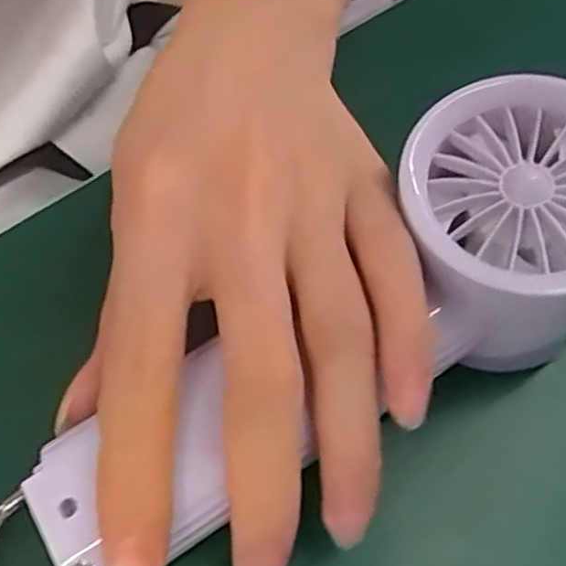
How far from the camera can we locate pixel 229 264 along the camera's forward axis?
6.20 inches

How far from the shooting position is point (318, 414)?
15.7 centimetres

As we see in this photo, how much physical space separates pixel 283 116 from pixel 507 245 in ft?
0.23

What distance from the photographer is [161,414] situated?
0.504ft

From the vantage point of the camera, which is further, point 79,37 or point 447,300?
point 79,37

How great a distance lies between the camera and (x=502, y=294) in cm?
15.6

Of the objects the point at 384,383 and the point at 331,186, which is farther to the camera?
the point at 331,186

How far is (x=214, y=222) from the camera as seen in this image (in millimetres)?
160

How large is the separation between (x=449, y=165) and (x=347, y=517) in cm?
9.3

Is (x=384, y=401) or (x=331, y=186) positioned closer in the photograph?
(x=384, y=401)

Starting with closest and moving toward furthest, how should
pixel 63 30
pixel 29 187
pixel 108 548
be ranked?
1. pixel 108 548
2. pixel 63 30
3. pixel 29 187

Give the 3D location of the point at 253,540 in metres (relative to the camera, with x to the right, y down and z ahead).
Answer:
(-0.007, 0.059, 0.158)

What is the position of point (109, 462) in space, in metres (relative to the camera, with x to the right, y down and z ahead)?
(-0.038, 0.039, 0.152)

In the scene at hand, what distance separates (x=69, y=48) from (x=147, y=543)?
217 mm

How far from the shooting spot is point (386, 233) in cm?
16.6

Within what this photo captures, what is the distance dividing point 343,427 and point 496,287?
4.7cm

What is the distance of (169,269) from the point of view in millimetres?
162

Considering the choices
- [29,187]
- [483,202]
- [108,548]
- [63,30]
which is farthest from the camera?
[29,187]

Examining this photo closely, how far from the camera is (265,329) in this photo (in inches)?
6.08

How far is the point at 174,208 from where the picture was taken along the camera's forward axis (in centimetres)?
16.2

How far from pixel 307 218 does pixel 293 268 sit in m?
0.01

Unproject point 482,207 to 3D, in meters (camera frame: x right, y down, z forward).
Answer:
(0.051, -0.019, 0.173)
